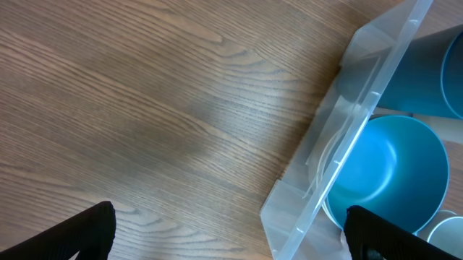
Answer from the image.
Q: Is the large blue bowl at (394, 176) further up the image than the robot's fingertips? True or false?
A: true
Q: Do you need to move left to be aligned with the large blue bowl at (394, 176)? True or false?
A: false
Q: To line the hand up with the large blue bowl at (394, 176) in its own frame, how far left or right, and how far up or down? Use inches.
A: right: 9.8 inches / down: 5.8 inches
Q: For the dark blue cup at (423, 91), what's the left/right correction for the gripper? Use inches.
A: right: 7.0 inches
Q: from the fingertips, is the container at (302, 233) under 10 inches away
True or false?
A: true
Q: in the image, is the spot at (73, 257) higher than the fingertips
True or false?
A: false
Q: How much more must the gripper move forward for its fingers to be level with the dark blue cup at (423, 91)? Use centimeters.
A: 14.1 centimeters
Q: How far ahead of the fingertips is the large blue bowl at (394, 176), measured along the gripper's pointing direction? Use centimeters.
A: 22.0 centimeters
